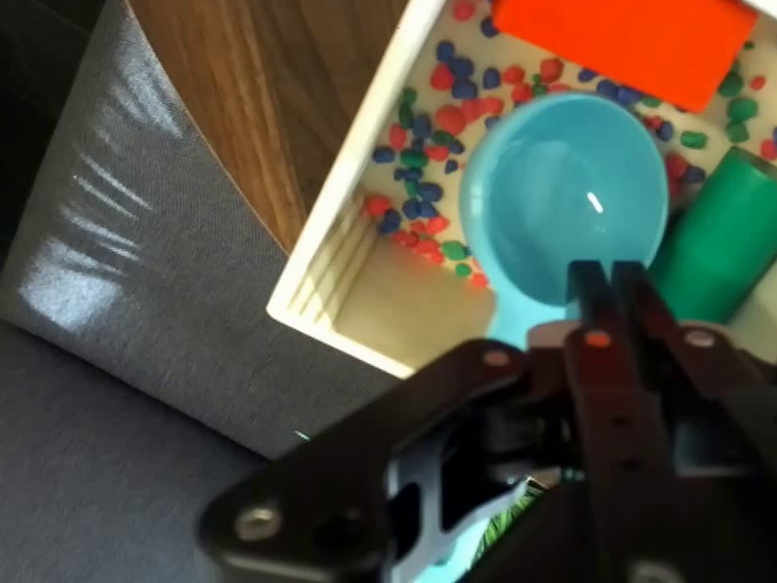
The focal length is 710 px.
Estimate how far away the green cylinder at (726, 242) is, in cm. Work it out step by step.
True size ≈ 3.0 cm
Edge pixels: (685, 210), (765, 272)
Size in pixels = √((765 − 685)² + (272 − 210)²) = 101 px
Depth = focal length × true size ÷ size in pixels = 710 × 3.0 ÷ 101 = 21.1 cm
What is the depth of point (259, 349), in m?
1.12
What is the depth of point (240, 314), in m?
1.09
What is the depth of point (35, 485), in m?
1.04
